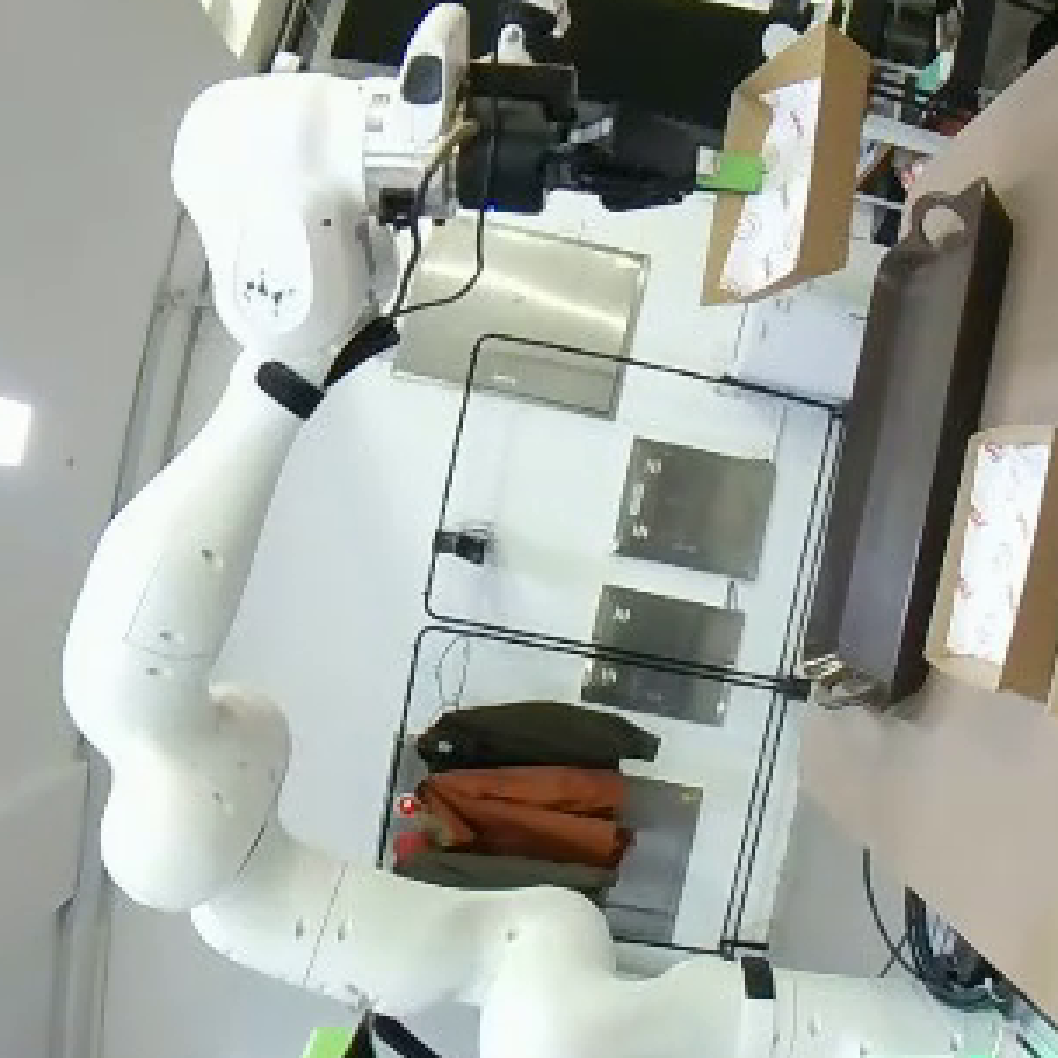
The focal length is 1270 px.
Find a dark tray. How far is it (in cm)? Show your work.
Location: (937, 405)
Endpoints: (853, 700), (959, 193)
Span in the image = √((959 - 853)² + (700 - 193)²) = 518 px
Physical span ≈ 39.9 cm
Distance = focal length × physical span / span in the image = 1270 × 39.9 / 518 = 97.8 cm
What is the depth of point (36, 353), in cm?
305.5
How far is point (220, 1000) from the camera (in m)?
4.478
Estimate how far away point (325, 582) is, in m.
4.331
